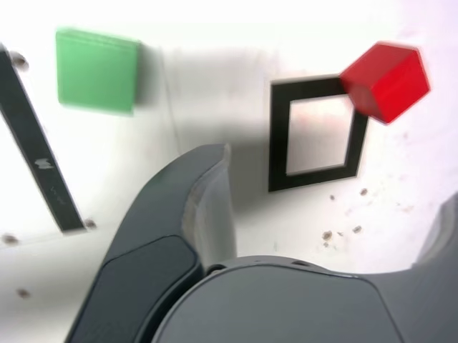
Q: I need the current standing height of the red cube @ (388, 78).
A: 3.9 cm
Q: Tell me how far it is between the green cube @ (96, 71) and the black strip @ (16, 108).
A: 7.9 cm
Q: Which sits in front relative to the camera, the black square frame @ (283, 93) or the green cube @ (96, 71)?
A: The green cube
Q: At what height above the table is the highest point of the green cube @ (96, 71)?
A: 3.9 cm
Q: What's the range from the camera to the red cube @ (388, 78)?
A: 19.5 cm
